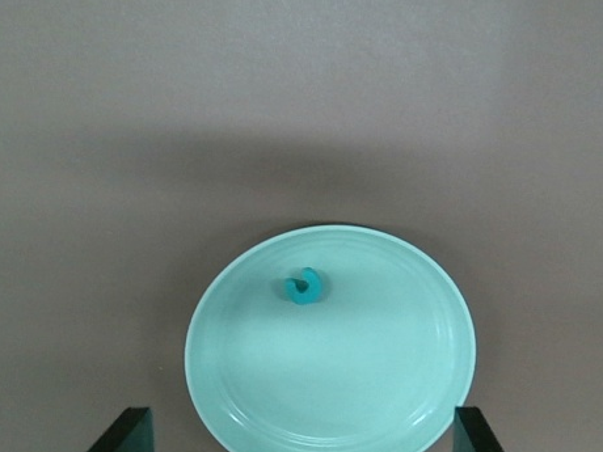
> As seen by the hand camera, should the hand move up or down to line up on the green plate at (346, 430)?
Go down to aim at the green plate at (346, 430).
